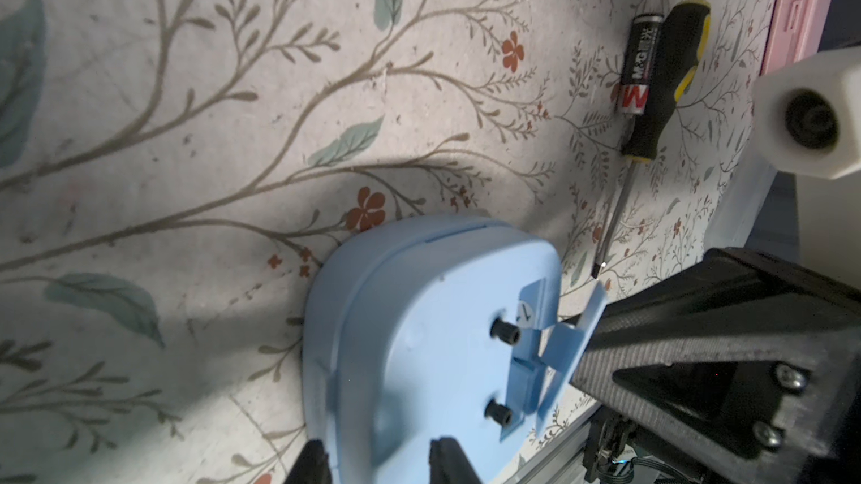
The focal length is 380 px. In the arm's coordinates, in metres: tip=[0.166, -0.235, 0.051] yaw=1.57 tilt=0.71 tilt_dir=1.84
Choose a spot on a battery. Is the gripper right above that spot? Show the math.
Battery: pixel (642, 43)
Where the gripper would land: (375, 458)
Gap right in the image ≈ 0.199 m
Gap up in the image ≈ 0.111 m
Image right, in the arm's axes = (cos(yaw), sin(yaw)) = (cos(1.57), sin(1.57)) = (0.001, 1.000)
Image up, in the arm's axes = (-sin(yaw), cos(yaw)) = (-1.000, 0.001)
Move = gap right × image right + gap up × image up = 0.199 × (0.001, 1.000) + 0.111 × (-1.000, 0.001) = (-0.111, 0.199) m
Target = tip + move = (0.166, -0.235) + (-0.111, 0.199) = (0.055, -0.036) m
Length of the move = √((-0.111)² + 0.199²) = 0.228 m
Lined up (within 0.02 m)? 0.228 ≥ 0.02, so no
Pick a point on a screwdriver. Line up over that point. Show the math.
Screwdriver: pixel (683, 32)
Where the gripper would land: (375, 458)
Gap right in the image ≈ 0.223 m
Gap up in the image ≈ 0.117 m
Image right, in the arm's axes = (cos(yaw), sin(yaw)) = (cos(1.57), sin(1.57)) = (0.001, 1.000)
Image up, in the arm's axes = (-sin(yaw), cos(yaw)) = (-1.000, 0.001)
Move = gap right × image right + gap up × image up = 0.223 × (0.001, 1.000) + 0.117 × (-1.000, 0.001) = (-0.117, 0.223) m
Target = tip + move = (0.166, -0.235) + (-0.117, 0.223) = (0.049, -0.012) m
Length of the move = √((-0.117)² + 0.223²) = 0.252 m
Lined up to begin with (within 0.02 m)? 0.252 ≥ 0.02, so no
